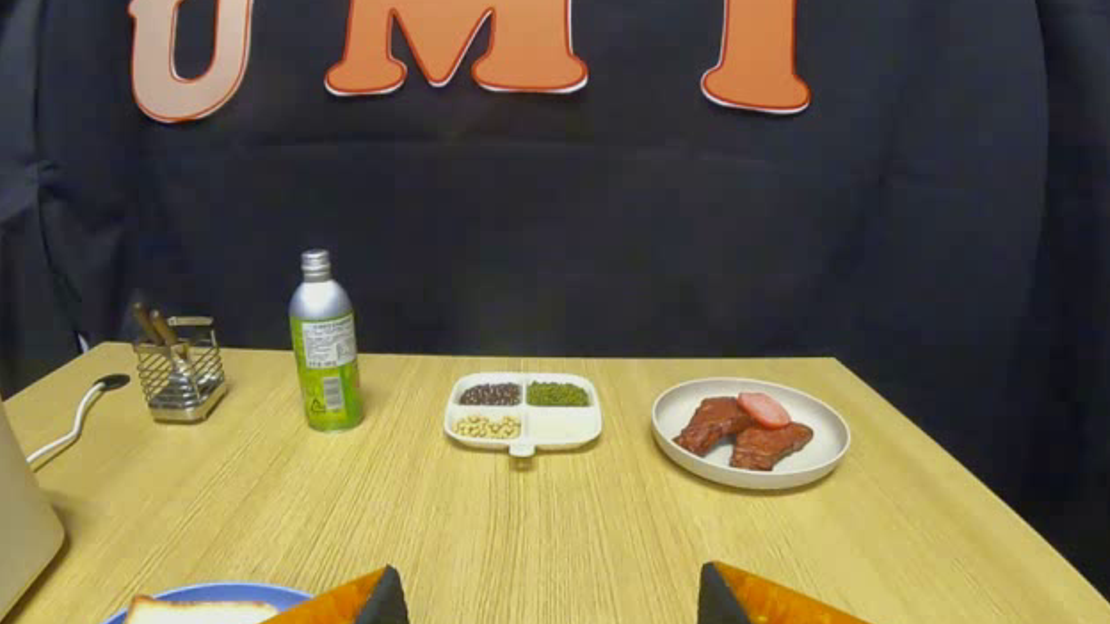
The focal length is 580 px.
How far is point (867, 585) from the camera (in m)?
0.345
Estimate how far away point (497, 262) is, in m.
0.818
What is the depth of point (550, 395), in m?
0.641
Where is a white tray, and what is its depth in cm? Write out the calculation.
Location: (557, 425)
Endpoints: (443, 414), (602, 414)
Apparent span = 602 - 443 = 159 px
Real span ≈ 16.4 cm
Distance = focal length × real span / apparent span = 580 × 16.4 / 159 = 59.8 cm
